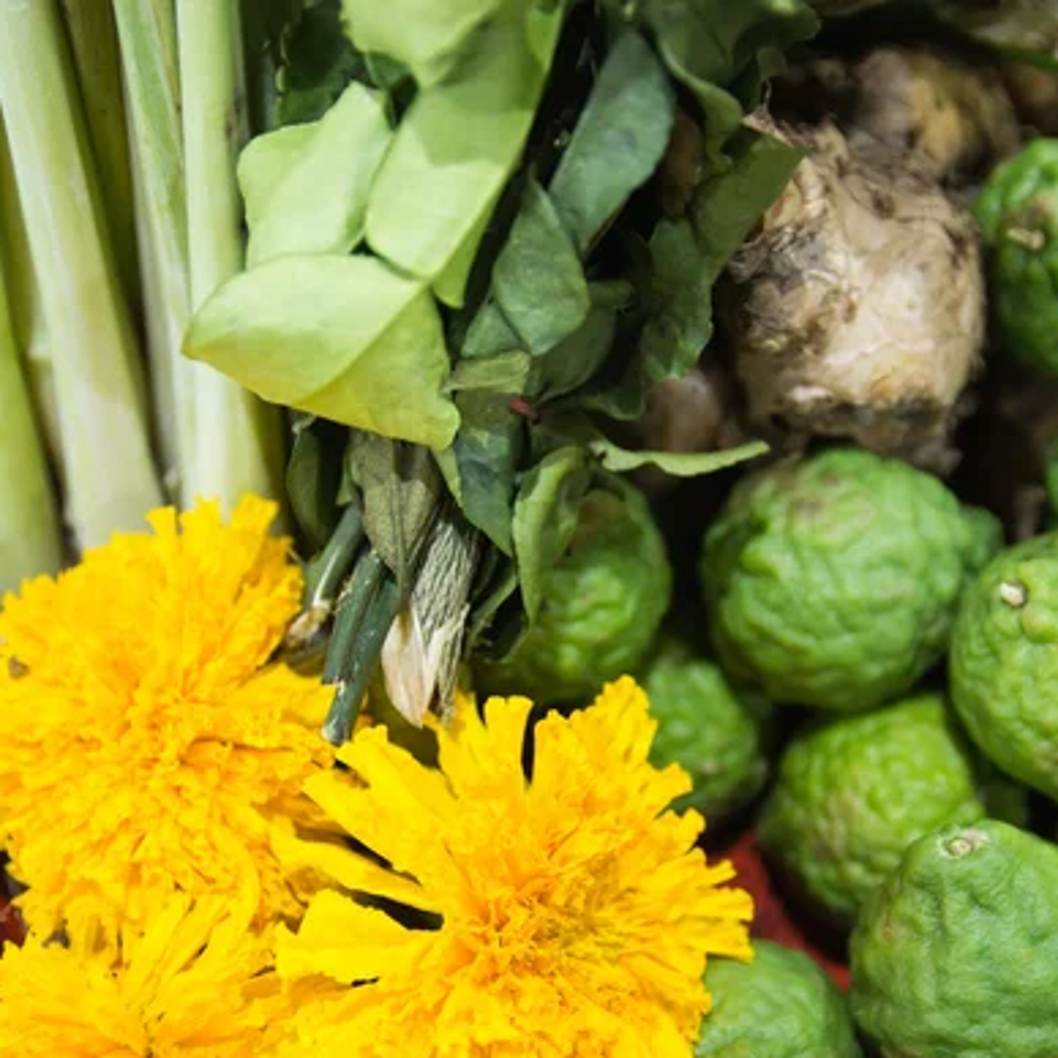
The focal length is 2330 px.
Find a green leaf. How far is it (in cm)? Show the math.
Pixel: (696, 268)
Endpoints: (614, 415), (767, 137)
Apparent size = sqrt((767 - 614)^2 + (415 - 137)^2) = 317 px
Actual size ≈ 5.1 cm
Depth = focal length * actual size / apparent size = 2330 * 5.1 / 317 = 37.5 cm
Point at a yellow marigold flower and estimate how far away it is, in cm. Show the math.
Pixel: (143, 726)
Endpoints: (50, 933), (252, 497)
Apparent size = sqrt((252 - 50)^2 + (933 - 497)^2) = 481 px
Actual size ≈ 8.0 cm
Depth = focal length * actual size / apparent size = 2330 * 8.0 / 481 = 38.8 cm
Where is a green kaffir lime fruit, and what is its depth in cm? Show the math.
Pixel: (838, 576)
Endpoints: (715, 639), (985, 514)
Apparent size = sqrt((985 - 715)^2 + (639 - 514)^2) = 298 px
Actual size ≈ 5.3 cm
Depth = focal length * actual size / apparent size = 2330 * 5.3 / 298 = 41.4 cm
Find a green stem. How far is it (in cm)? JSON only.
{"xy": [23, 287], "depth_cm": 43.8}
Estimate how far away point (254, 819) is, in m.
0.386
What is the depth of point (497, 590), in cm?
39.7
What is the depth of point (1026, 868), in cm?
38.1
